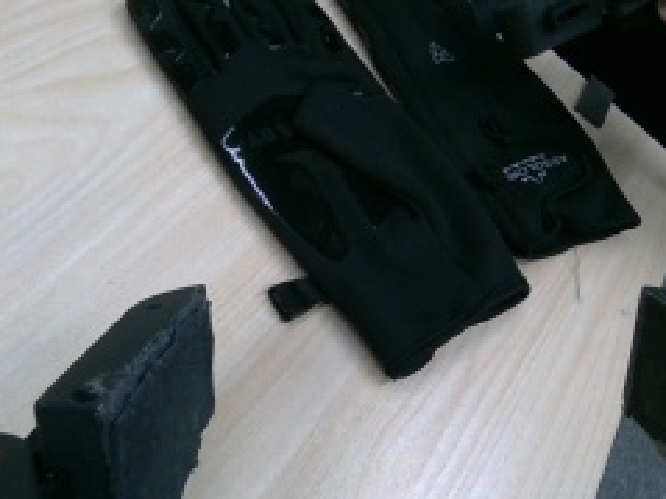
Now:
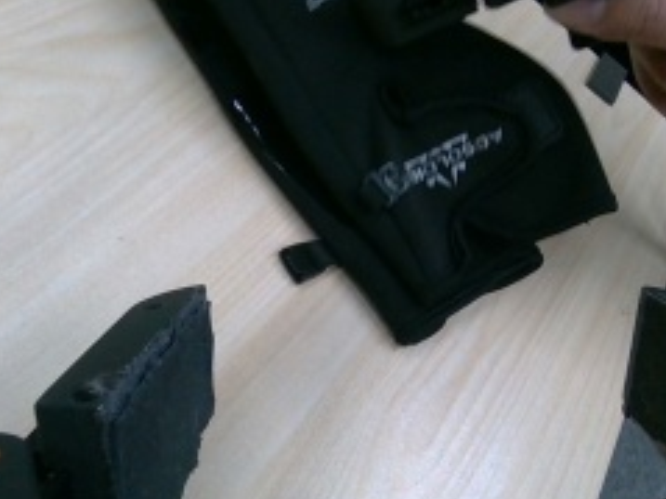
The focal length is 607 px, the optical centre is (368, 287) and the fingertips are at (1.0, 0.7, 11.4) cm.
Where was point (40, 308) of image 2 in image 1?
[30, 354]
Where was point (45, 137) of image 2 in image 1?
[36, 183]
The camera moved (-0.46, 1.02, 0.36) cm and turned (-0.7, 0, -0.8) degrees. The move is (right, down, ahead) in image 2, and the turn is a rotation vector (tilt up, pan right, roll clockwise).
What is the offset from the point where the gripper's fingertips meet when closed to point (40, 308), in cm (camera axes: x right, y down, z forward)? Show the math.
In image 1: (30, 354)
Lens distortion: small
With the camera's turn undone = (30, 354) rotated by (0.7, 0, 0.8) degrees = (30, 342)
Shift in y = 342 - 308 = 34 px
Pixels from centre = 342 - 287 = 55 px
Depth = (focal length × move down - pixels from centre × move ahead) / shift = (607 × 1.02 - 55 × 0.36) / 34 = (619.14 - 19.8) / 34 = 599.34 / 34 = 17.6 cm
Right of the camera = (x - centre x) × depth / focal length = (40 - 368) × 17.6 / 607 = -9.5 cm
Down from the camera = (y - centre y) × depth / focal length = (308 - 287) × 17.6 / 607 = 0.6 cm
From the fingertips = (right, down, depth) - fingertips = (-9.5, 0.6, 17.6) - (1.0, 0.7, 11.4) = (-10.5, -0.1, 6.2) cm
Between the fingers? no
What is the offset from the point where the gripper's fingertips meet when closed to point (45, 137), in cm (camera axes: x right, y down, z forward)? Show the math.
In image 1: (36, 183)
Lens distortion: small
With the camera's turn undone = (36, 183) rotated by (0.7, 0, 0.8) degrees = (37, 171)
Shift in y = 171 - 137 = 34 px
Pixels from centre = 171 - 287 = -116 px
Depth = (focal length × move down - pixels from centre × move ahead) / shift = (607 × 1.02 - (-116) × 0.36) / 34 = (619.14 - (-41.76)) / 34 = 660.9 / 34 = 19.4 cm
Right of the camera = (x - centre x) × depth / focal length = (45 - 368) × 19.4 / 607 = -10.3 cm
Down from the camera = (y - centre y) × depth / focal length = (137 - 287) × 19.4 / 607 = -4.8 cm
From the fingertips = (right, down, depth) - fingertips = (-10.3, -4.8, 19.4) - (1.0, 0.7, 11.4) = (-11.3, -5.5, 8.0) cm
Between the fingers? no
